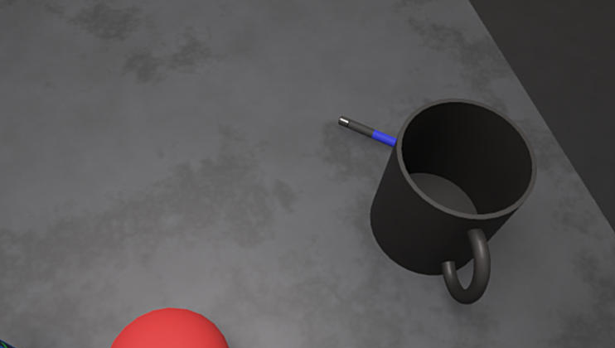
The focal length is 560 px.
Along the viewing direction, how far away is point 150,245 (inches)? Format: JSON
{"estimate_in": 17}

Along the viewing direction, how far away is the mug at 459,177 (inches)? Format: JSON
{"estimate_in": 18}

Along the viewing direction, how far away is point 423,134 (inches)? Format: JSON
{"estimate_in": 16}

